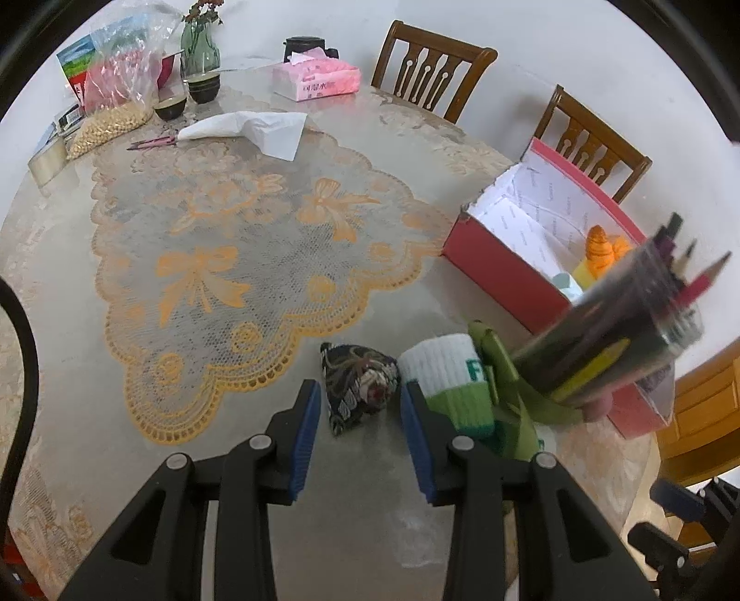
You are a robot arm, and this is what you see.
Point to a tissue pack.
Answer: 317,81
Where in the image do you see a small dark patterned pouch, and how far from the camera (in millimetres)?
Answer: 359,386, 125 mm
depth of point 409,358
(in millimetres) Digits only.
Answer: 136
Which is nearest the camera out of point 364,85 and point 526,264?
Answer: point 526,264
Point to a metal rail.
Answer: no metal rail in view
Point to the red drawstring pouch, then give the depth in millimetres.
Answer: red drawstring pouch not found
